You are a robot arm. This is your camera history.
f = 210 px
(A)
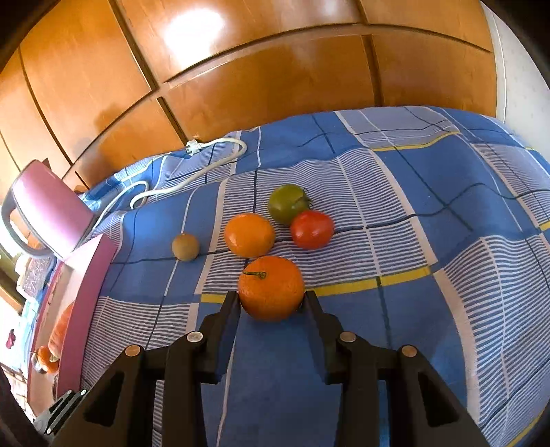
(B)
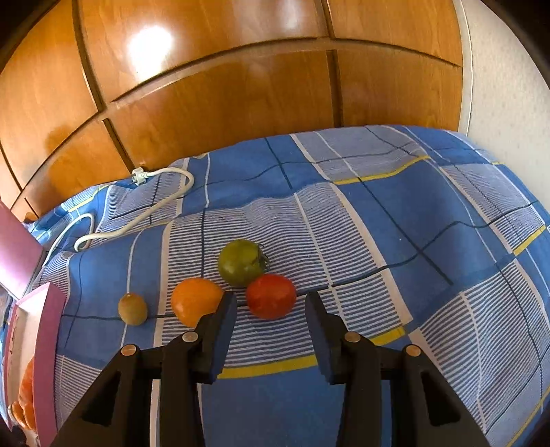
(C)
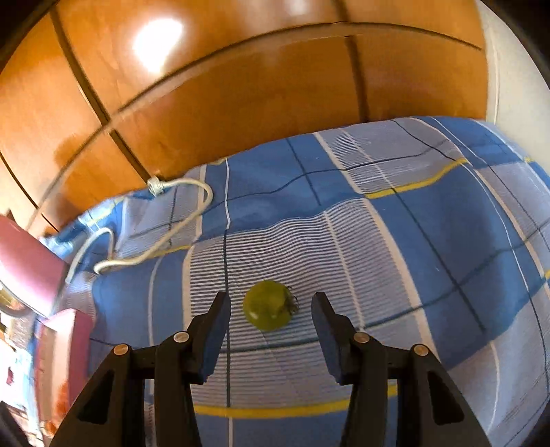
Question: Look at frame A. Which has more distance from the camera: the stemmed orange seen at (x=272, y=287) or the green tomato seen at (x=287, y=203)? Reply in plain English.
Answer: That's the green tomato.

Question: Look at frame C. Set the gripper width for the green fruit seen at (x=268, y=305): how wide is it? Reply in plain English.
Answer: Around 33 mm across.

